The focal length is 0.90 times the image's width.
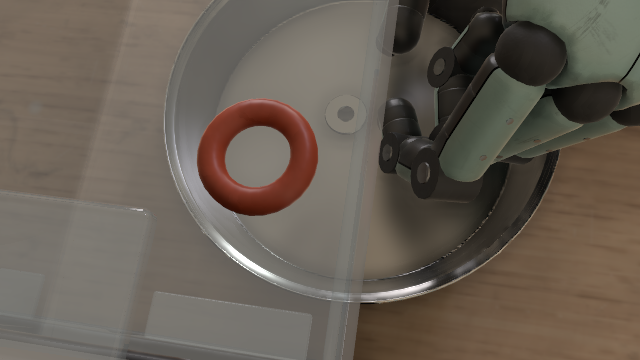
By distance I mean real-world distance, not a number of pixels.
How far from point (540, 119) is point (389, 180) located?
0.088 metres

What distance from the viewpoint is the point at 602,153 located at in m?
0.247

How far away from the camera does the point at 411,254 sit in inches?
9.03

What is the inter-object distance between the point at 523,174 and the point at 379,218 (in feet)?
0.190

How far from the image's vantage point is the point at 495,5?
232 mm

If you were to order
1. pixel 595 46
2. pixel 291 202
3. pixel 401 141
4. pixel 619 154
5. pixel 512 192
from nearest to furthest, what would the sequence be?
pixel 595 46 → pixel 291 202 → pixel 401 141 → pixel 512 192 → pixel 619 154

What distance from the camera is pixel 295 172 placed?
15.9 centimetres

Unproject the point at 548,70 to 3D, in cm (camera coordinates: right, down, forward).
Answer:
(5.6, -2.7, 14.1)

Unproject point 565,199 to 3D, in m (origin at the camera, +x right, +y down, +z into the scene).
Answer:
(0.103, 0.008, 0.242)

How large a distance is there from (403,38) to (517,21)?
0.069m

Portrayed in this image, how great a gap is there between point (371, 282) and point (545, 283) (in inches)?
2.82

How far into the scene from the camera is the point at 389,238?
0.761 ft

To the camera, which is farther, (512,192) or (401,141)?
(512,192)

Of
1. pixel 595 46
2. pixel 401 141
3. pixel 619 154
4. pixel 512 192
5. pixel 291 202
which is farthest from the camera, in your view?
pixel 619 154

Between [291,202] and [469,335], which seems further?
[469,335]

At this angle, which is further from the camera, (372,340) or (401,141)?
(372,340)

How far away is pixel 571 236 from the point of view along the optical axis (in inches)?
9.36

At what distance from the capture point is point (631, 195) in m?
0.240

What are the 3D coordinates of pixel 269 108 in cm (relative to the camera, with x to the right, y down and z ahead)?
(-1.4, -2.0, 16.5)

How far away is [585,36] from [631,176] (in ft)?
0.423

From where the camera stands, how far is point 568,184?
0.244m

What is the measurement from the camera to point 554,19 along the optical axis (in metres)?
0.137

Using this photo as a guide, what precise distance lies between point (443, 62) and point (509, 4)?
0.181ft
